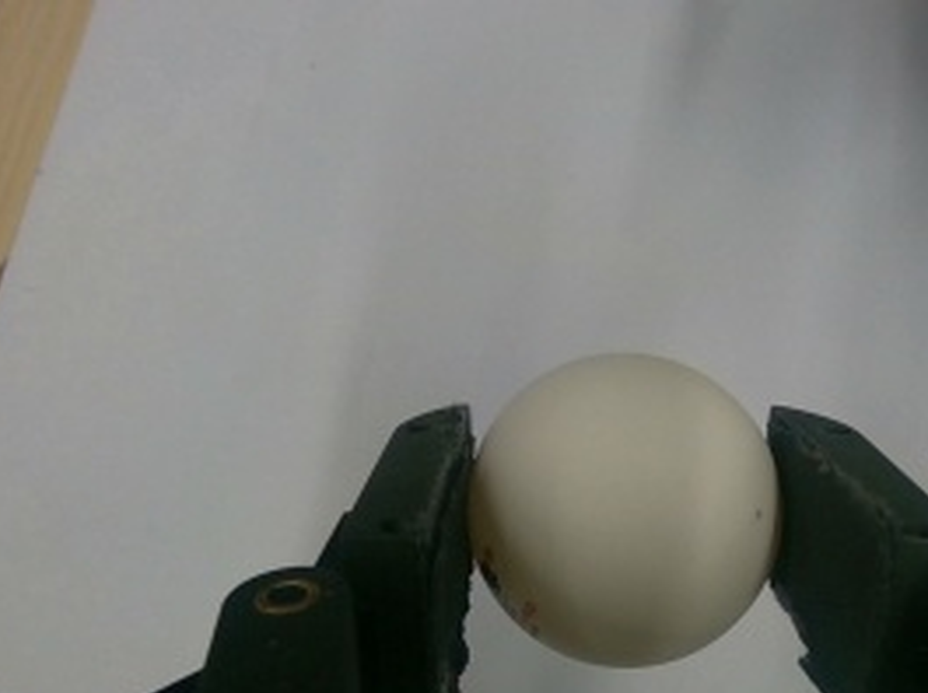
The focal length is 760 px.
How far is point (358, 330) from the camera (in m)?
0.288
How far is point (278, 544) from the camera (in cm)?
27.1
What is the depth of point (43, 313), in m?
0.327
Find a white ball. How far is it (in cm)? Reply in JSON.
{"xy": [621, 477], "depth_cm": 7.7}
